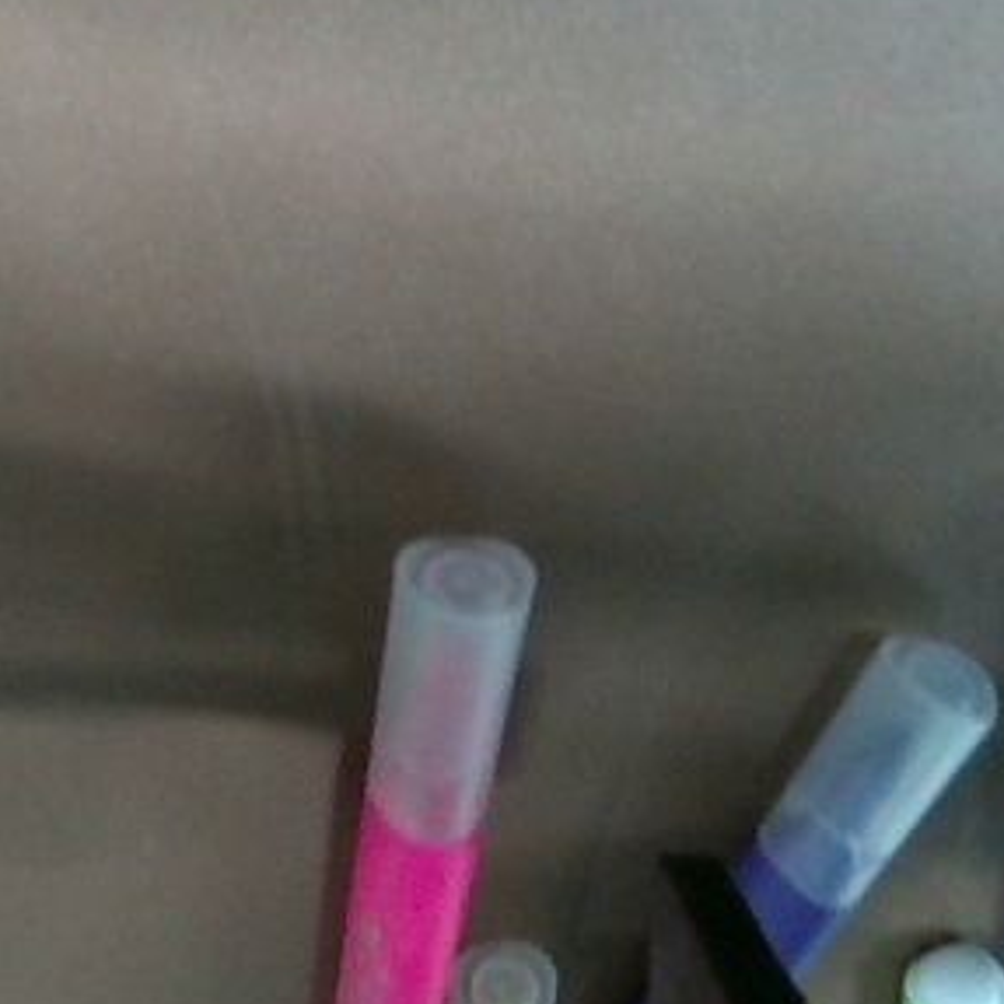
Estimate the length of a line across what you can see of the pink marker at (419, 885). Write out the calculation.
Real span: about 1.5 cm
Opposite edges: (352, 876), (470, 893)
Span in pixels = sqrt((470 - 352)^2 + (893 - 876)^2) = 119 px
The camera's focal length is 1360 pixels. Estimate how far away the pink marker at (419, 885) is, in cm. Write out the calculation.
Depth = focal length * real span / span in pixels = 1360 * 1.5 / 119 = 17.1 cm
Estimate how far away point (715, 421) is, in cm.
14.4
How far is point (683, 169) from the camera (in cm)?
12.7
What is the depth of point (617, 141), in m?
0.124
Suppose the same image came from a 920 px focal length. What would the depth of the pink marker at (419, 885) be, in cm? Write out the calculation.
Depth = focal length * real span / span in pixels = 920 * 1.5 / 119 = 11.6 cm
